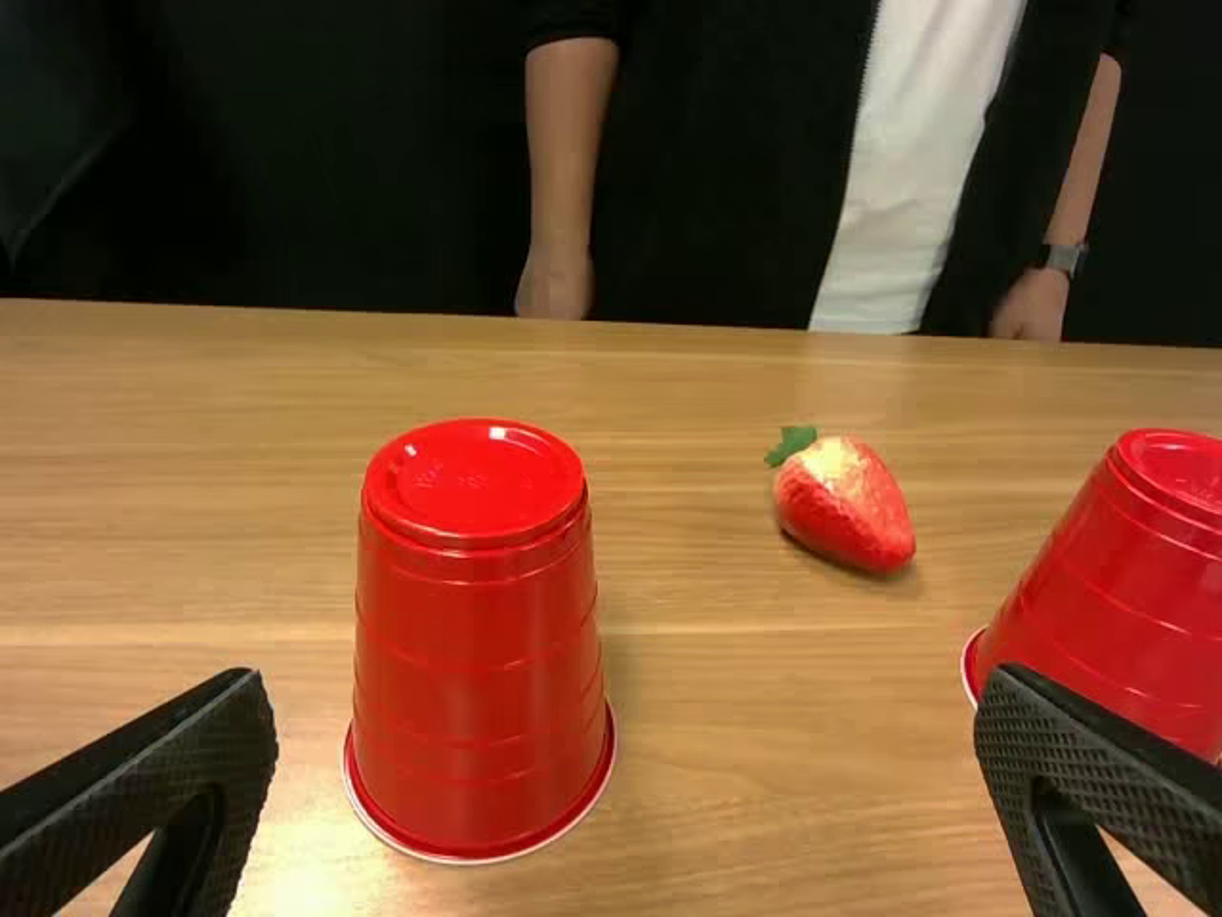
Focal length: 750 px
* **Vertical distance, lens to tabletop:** 9.0 in
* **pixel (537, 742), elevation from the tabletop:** 1.5 in
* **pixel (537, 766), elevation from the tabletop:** 1.2 in
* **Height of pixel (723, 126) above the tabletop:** 6.0 in
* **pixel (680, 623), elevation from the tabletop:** 0.0 in
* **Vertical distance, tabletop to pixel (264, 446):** 0.0 in
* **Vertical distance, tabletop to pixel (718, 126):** 6.0 in
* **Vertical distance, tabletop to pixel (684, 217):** 3.1 in
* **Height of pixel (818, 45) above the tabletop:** 8.5 in
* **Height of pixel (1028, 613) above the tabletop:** 2.2 in
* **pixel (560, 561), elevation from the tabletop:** 3.7 in
